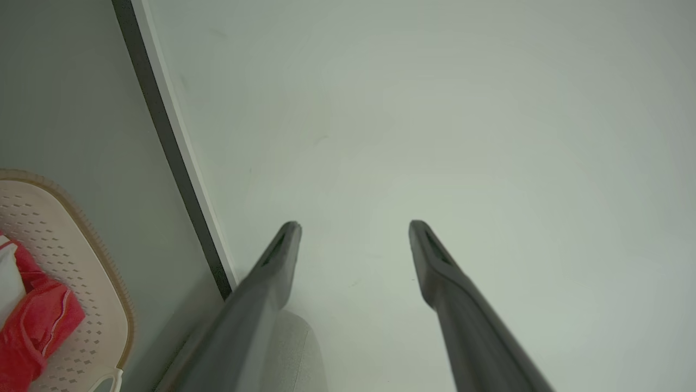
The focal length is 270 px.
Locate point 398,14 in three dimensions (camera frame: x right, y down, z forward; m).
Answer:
(0.088, -0.333, 0.449)

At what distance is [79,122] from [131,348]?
378 millimetres

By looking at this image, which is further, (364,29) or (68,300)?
(364,29)

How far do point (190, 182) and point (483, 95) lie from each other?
68.2cm

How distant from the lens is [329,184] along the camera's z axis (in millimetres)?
624

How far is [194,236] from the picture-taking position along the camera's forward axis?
725mm

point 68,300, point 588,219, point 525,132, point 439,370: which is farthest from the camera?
point 439,370

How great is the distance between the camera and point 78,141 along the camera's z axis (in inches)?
16.61

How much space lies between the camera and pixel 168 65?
1.702 ft

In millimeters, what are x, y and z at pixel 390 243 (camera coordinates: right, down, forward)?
(111, 94, 694)

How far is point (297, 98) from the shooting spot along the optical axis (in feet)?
1.75

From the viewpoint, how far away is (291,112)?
54.8cm

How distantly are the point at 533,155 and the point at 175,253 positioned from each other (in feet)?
2.82

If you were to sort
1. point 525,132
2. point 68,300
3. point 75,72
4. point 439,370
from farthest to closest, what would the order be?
1. point 439,370
2. point 525,132
3. point 75,72
4. point 68,300

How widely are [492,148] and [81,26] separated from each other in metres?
0.79

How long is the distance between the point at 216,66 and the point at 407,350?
99.4 centimetres

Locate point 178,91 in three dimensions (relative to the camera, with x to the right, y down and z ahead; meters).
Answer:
(-0.356, -0.244, 0.544)

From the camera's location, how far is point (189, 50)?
1.649ft

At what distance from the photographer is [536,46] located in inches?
17.80

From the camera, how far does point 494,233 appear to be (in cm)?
65.0

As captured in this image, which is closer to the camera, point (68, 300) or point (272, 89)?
point (68, 300)

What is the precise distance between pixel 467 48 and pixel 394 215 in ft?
1.22

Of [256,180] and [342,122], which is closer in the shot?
[342,122]
